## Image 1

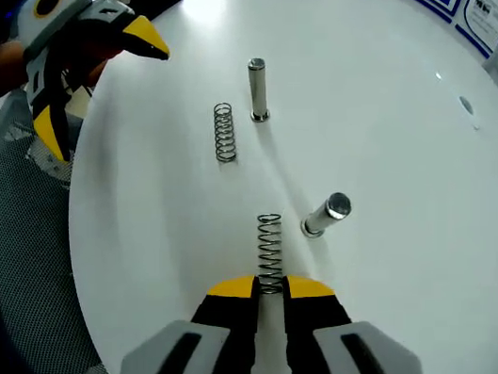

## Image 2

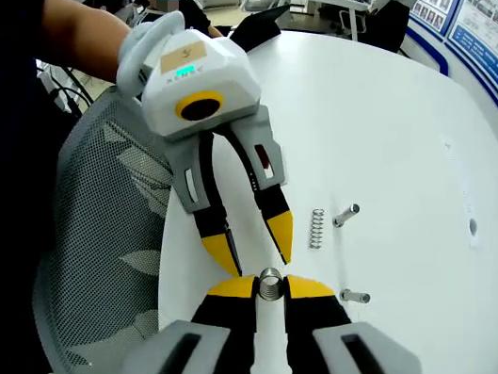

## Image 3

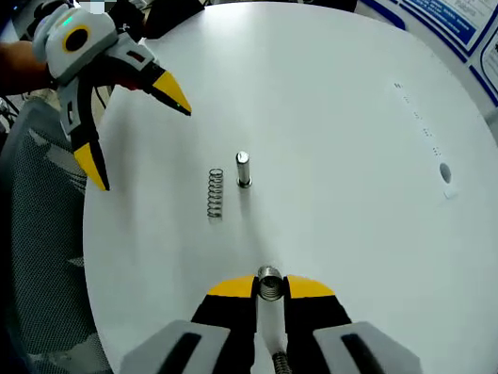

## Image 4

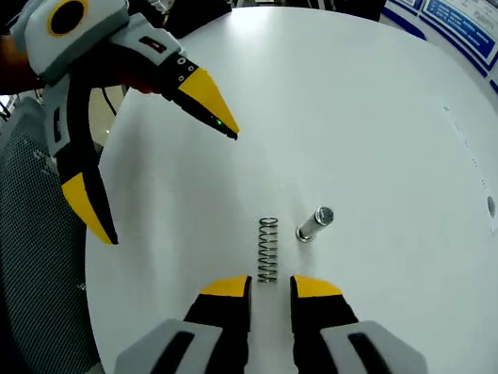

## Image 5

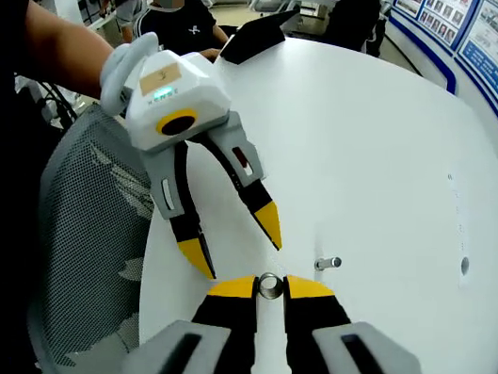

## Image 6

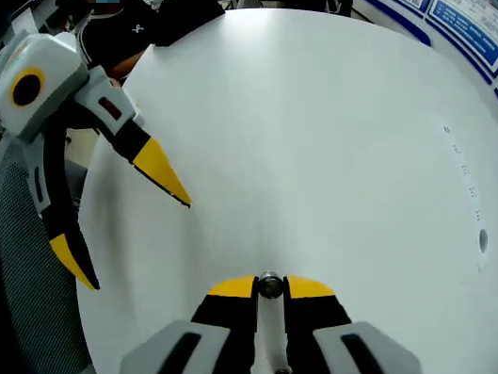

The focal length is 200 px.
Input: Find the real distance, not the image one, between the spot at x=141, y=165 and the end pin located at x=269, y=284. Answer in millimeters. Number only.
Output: 105
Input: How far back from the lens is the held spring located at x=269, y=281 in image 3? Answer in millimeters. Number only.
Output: 116
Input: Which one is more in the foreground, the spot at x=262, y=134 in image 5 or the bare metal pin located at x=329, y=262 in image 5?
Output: bare metal pin located at x=329, y=262 in image 5
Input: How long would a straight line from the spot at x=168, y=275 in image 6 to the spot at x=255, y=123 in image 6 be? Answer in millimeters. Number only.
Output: 184
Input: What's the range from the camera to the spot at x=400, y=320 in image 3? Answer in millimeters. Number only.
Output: 153
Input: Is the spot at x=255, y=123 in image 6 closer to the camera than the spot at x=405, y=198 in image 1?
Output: No
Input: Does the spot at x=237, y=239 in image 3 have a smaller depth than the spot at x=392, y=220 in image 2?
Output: Yes
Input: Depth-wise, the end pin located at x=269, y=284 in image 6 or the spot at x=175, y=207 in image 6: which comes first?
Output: end pin located at x=269, y=284 in image 6
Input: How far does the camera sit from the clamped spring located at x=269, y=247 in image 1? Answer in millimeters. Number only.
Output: 127
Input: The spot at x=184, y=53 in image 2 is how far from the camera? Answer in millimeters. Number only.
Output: 82
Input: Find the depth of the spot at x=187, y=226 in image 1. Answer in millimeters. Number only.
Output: 138
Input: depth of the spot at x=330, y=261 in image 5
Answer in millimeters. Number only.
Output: 189
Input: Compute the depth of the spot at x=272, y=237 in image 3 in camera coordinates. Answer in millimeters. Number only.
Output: 200
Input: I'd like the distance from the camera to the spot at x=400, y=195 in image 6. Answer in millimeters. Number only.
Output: 177
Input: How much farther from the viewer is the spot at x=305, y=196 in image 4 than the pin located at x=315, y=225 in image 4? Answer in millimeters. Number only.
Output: 60
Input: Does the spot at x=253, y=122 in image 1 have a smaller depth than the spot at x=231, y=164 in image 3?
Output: Yes
